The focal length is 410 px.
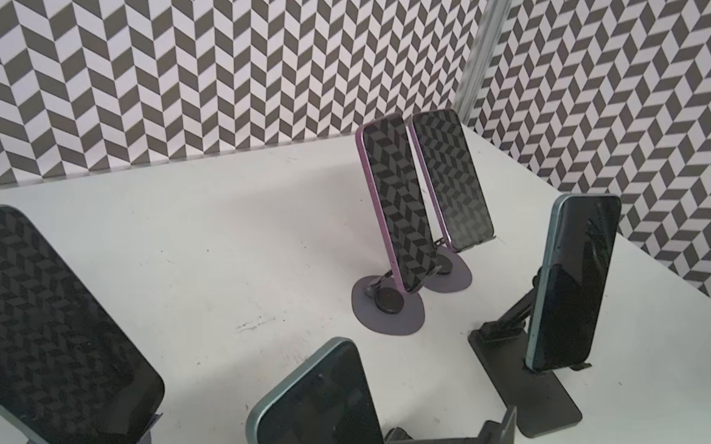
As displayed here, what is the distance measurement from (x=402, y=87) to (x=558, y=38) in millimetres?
274

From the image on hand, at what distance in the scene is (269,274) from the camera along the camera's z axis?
44.0 centimetres

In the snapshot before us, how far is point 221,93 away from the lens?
593 millimetres

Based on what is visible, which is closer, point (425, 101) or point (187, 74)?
point (187, 74)

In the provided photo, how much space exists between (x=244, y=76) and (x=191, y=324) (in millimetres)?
362

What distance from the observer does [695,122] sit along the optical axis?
0.634 m

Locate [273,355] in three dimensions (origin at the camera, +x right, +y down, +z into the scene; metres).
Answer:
(-0.075, 0.118, 0.363)

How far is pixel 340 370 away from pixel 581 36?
75.2 centimetres

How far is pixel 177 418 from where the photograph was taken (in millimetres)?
301

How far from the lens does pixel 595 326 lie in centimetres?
36.4

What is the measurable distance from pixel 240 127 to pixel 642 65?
0.624 metres

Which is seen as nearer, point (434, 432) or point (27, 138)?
point (434, 432)

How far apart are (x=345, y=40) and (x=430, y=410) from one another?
53.5 centimetres

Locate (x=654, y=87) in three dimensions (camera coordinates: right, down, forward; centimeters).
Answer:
(45.9, -19.0, 66.8)

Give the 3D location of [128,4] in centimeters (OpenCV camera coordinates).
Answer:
(-25.1, -22.0, 47.9)

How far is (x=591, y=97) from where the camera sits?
73.8 cm

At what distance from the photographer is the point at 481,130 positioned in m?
0.913

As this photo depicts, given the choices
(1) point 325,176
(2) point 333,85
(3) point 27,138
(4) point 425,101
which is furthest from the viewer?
(4) point 425,101

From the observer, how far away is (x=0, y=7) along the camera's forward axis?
0.416 metres

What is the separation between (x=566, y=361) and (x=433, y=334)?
0.406 feet

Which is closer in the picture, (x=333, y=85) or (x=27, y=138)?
(x=27, y=138)

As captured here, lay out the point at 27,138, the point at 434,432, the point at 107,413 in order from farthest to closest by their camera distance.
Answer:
the point at 27,138 → the point at 434,432 → the point at 107,413

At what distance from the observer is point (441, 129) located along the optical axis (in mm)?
469
